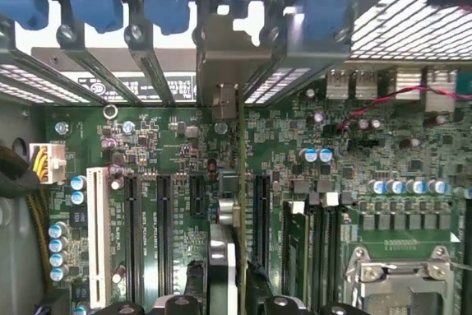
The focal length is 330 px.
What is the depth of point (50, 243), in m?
0.20
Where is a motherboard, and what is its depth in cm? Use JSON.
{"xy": [353, 209], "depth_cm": 21.4}
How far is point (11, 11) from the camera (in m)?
0.08
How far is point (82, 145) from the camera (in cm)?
20.4
